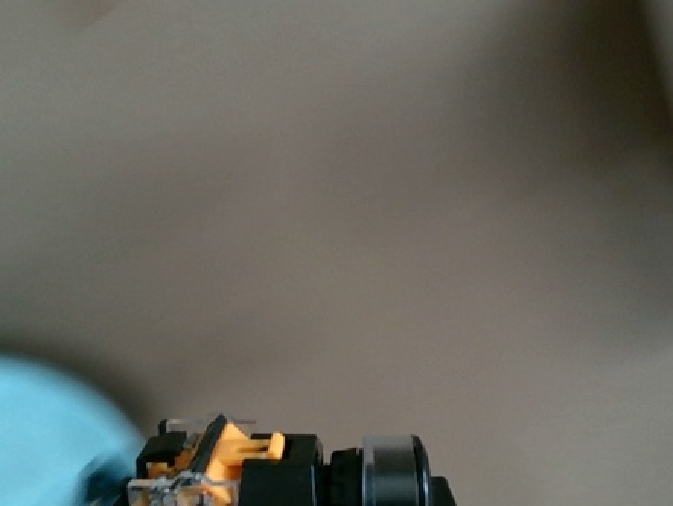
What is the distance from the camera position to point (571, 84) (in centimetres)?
30.9

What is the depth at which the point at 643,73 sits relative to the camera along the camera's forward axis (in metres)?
0.31

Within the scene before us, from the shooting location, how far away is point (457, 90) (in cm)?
29.8

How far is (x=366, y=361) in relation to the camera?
339mm

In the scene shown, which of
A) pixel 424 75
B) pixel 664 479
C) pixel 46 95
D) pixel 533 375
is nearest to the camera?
pixel 46 95

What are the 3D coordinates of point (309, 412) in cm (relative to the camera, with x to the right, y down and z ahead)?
(-1.6, 9.3, 34.2)

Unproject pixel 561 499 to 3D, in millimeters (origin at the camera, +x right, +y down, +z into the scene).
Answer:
(159, 174, 411)

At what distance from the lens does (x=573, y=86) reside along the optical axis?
31.0 cm

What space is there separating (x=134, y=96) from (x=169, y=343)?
0.13 metres

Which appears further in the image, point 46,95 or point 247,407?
point 247,407

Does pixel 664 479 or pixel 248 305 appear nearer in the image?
pixel 248 305

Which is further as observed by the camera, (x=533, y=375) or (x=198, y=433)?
(x=533, y=375)

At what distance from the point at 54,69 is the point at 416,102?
16.7cm

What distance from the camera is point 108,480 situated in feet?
1.06

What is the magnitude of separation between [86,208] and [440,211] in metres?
0.18

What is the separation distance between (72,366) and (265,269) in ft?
0.37

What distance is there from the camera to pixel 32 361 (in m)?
0.30

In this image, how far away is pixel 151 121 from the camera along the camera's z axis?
0.893ft

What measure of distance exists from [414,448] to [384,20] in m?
0.21

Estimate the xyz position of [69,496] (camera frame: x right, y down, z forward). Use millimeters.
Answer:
(-150, 136, 320)

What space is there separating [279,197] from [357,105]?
0.06 m

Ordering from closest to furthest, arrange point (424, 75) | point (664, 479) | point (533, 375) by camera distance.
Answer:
point (424, 75)
point (533, 375)
point (664, 479)

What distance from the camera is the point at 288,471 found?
0.13 m
